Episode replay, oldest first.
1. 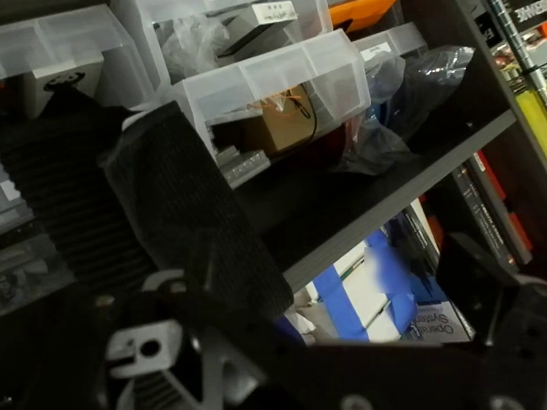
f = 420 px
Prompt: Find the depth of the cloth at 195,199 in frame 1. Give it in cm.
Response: 33.5

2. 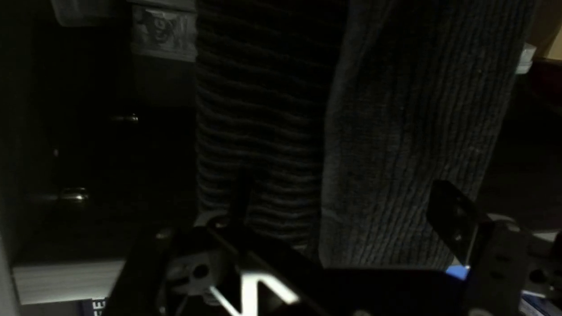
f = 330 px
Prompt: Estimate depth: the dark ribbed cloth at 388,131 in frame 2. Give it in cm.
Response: 14.1

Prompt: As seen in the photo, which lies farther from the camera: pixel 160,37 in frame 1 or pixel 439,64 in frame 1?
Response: pixel 439,64 in frame 1

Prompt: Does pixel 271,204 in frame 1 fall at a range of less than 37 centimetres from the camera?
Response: No

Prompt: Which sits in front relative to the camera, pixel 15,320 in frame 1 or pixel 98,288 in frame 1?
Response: pixel 98,288 in frame 1

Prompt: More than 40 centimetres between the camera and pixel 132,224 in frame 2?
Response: No

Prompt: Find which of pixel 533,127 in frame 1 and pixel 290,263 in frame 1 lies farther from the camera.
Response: pixel 533,127 in frame 1

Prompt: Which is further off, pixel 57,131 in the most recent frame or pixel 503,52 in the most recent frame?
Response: pixel 57,131 in the most recent frame

